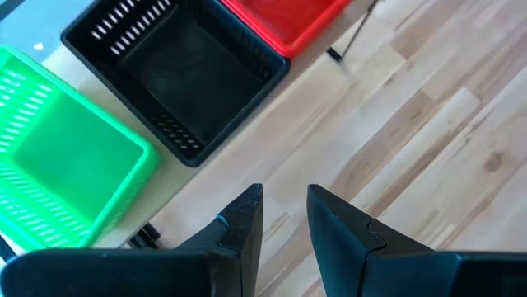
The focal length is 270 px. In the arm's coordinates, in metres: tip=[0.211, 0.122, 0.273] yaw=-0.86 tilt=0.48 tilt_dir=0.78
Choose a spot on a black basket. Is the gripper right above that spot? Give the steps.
Black basket: pixel (173, 53)
Going straight down, the gripper lands at: (280, 188)
Offset right in the picture ≈ -0.109 m
Offset up in the picture ≈ 0.139 m
Picture right, in the arm's axes = (cos(yaw), sin(yaw)) = (cos(-0.86), sin(-0.86)) = (0.652, -0.758)
Picture up, in the arm's axes = (-sin(yaw), cos(yaw)) = (0.758, 0.652)
Move = offset right × picture right + offset up × picture up = -0.109 × (0.652, -0.758) + 0.139 × (0.758, 0.652) = (0.034, 0.173) m
Target = tip + move = (0.211, 0.122) + (0.034, 0.173) = (0.245, 0.295) m
Distance to move = √(0.034² + 0.173²) = 0.176 m
Lined up (within 0.02 m)? 0.176 ≥ 0.02, so no
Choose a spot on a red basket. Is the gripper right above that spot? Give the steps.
Red basket: pixel (288, 21)
Going straight down, the gripper lands at: (280, 188)
Offset right in the picture ≈ 0.008 m
Offset up in the picture ≈ 0.164 m
Picture right, in the arm's axes = (cos(yaw), sin(yaw)) = (cos(-0.86), sin(-0.86)) = (0.652, -0.758)
Picture up, in the arm's axes = (-sin(yaw), cos(yaw)) = (0.758, 0.652)
Move = offset right × picture right + offset up × picture up = 0.008 × (0.652, -0.758) + 0.164 × (0.758, 0.652) = (0.130, 0.101) m
Target = tip + move = (0.211, 0.122) + (0.130, 0.101) = (0.341, 0.223) m
Distance to move = √(0.130² + 0.101²) = 0.165 m
Lined up (within 0.02 m)? 0.165 ≥ 0.02, so no
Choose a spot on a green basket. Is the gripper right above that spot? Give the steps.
Green basket: pixel (79, 163)
Going straight down, the gripper lands at: (280, 188)
Offset right in the picture ≈ -0.196 m
Offset up in the picture ≈ 0.026 m
Picture right, in the arm's axes = (cos(yaw), sin(yaw)) = (cos(-0.86), sin(-0.86)) = (0.652, -0.758)
Picture up, in the arm's axes = (-sin(yaw), cos(yaw)) = (0.758, 0.652)
Move = offset right × picture right + offset up × picture up = -0.196 × (0.652, -0.758) + 0.026 × (0.758, 0.652) = (-0.108, 0.166) m
Target = tip + move = (0.211, 0.122) + (-0.108, 0.166) = (0.103, 0.288) m
Distance to move = √((-0.108)² + 0.166²) = 0.198 m
Lined up (within 0.02 m)? 0.198 ≥ 0.02, so no
